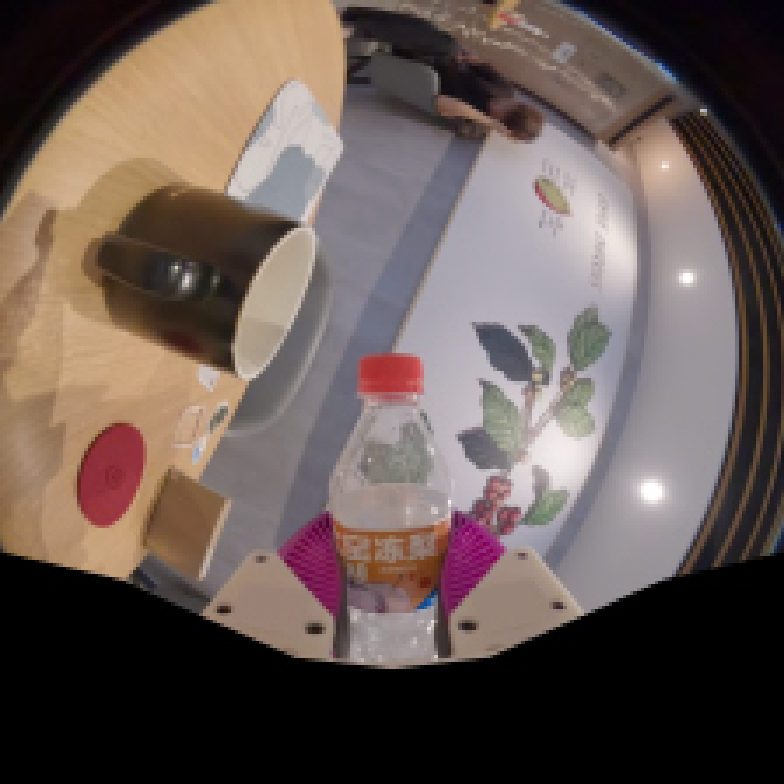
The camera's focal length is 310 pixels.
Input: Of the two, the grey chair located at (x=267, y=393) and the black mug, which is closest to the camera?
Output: The black mug.
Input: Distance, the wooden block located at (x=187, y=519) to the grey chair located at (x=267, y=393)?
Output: 726 mm.
